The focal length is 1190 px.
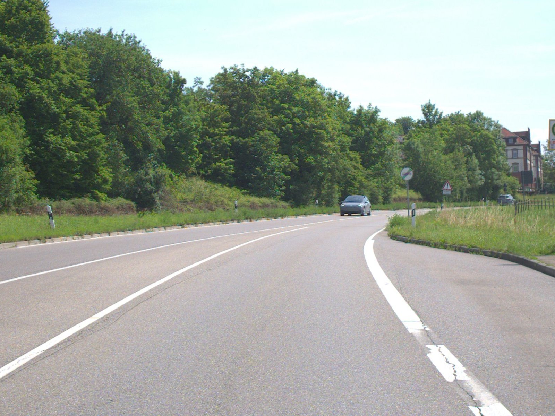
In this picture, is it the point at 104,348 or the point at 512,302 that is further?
the point at 512,302

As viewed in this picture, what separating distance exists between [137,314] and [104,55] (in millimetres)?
58485

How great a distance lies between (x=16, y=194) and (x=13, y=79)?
8506 mm

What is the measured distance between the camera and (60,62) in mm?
60477

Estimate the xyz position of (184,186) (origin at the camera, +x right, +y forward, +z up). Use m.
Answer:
(-5.87, 74.53, 1.34)

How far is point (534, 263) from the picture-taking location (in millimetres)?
25345

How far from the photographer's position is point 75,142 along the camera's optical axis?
2348 inches

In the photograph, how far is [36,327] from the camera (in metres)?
13.8

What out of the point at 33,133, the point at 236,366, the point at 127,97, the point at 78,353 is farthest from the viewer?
the point at 127,97

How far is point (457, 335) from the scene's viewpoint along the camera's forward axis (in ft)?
42.8

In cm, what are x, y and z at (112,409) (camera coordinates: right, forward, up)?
(-118, 853, -144)

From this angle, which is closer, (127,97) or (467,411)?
(467,411)

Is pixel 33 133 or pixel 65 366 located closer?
pixel 65 366

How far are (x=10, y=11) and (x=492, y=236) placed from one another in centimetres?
3814

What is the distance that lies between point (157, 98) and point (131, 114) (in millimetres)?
2176

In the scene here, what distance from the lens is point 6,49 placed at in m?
59.4

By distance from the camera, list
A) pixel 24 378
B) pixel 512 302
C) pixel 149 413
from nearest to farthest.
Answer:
1. pixel 149 413
2. pixel 24 378
3. pixel 512 302

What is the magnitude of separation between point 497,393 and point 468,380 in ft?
2.49

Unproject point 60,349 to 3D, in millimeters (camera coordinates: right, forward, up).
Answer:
(-2141, 11747, -1396)

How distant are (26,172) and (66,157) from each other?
9.61 metres

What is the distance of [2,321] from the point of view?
1435 cm

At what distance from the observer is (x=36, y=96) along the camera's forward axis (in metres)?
58.6

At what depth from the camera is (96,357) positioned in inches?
443
